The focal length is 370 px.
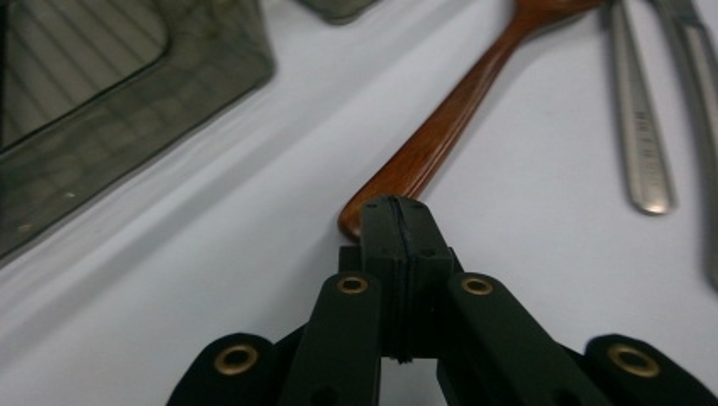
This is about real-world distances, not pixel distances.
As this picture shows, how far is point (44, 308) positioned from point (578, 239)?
167 mm

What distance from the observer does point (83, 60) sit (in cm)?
16.0

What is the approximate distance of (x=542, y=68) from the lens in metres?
0.145

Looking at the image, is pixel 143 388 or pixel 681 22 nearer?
pixel 143 388

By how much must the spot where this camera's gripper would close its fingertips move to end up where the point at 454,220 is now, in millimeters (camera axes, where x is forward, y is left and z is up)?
(5, -21, 2)

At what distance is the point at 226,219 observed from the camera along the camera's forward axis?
0.123 metres

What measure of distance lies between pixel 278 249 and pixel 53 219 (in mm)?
75

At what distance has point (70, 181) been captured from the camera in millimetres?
118

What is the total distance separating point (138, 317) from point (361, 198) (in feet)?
0.251

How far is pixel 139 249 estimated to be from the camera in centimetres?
12.0

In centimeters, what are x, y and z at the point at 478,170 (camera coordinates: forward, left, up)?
(12.6, -4.1, 1.1)

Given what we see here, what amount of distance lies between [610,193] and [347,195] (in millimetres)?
87

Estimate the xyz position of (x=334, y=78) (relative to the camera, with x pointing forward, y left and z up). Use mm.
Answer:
(149, 10, 50)

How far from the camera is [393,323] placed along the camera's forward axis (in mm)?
77

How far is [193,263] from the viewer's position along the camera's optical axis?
0.383 ft

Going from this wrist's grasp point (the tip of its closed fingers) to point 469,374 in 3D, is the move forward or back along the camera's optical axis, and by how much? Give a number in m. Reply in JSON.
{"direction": "back", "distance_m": 0.051}

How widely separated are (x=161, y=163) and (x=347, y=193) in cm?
7.0

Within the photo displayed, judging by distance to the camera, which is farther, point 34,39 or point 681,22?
point 34,39

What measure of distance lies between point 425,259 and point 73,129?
136mm

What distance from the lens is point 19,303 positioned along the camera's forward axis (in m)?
0.114

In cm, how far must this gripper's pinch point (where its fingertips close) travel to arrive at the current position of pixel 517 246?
4.0

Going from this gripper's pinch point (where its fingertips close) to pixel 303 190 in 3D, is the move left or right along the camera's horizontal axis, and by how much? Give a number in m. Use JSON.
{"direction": "left", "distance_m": 0.029}

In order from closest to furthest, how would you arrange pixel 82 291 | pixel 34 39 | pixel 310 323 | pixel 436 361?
1. pixel 310 323
2. pixel 436 361
3. pixel 82 291
4. pixel 34 39

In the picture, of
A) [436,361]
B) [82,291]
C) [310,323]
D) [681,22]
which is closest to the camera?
[310,323]

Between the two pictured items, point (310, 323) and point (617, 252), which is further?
point (617, 252)

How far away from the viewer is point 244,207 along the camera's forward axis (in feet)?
0.409

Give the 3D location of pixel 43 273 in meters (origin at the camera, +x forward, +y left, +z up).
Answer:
(0.118, 0.102, -0.023)
